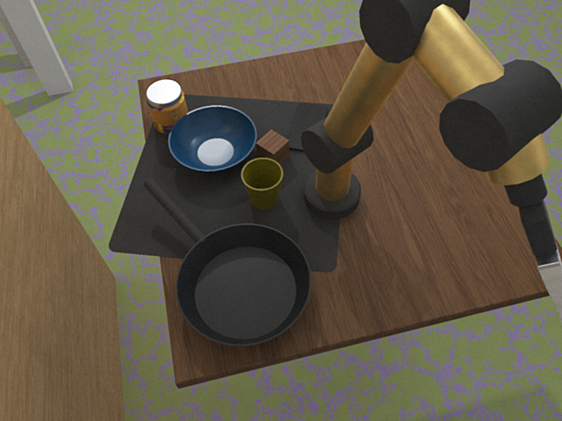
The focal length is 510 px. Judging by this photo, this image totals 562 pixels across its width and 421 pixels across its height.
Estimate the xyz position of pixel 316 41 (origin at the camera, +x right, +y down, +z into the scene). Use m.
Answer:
(0.196, -0.931, 2.820)

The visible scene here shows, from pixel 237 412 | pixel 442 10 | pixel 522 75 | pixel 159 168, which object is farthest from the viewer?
pixel 237 412

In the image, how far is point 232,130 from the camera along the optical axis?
1.152 meters

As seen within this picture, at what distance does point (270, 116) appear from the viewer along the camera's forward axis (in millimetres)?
1196

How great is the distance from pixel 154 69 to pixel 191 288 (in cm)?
206.8

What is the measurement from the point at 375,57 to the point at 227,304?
503 mm

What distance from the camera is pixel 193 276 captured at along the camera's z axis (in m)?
0.945

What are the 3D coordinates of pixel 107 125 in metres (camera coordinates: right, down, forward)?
(-0.848, -0.413, 2.495)

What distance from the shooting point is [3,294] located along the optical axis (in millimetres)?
1033

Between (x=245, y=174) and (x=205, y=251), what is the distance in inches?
6.79

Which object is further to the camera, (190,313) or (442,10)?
(190,313)

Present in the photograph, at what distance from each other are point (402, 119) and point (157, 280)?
1.228m

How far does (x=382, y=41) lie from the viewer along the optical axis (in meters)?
0.610

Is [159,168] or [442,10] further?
[159,168]

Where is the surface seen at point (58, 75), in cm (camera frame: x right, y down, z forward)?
(-110.4, -67.2, 254.1)

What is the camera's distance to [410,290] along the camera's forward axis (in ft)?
3.066

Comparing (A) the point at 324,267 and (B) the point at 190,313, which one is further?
(A) the point at 324,267

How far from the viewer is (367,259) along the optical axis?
97.4 centimetres

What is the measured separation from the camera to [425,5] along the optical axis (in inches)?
22.13

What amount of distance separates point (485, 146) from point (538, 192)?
10.1cm

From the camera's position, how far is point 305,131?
0.887 m

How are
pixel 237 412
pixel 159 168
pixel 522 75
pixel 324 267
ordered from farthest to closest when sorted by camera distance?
pixel 237 412 → pixel 159 168 → pixel 324 267 → pixel 522 75

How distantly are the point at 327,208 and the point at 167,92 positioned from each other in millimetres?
432
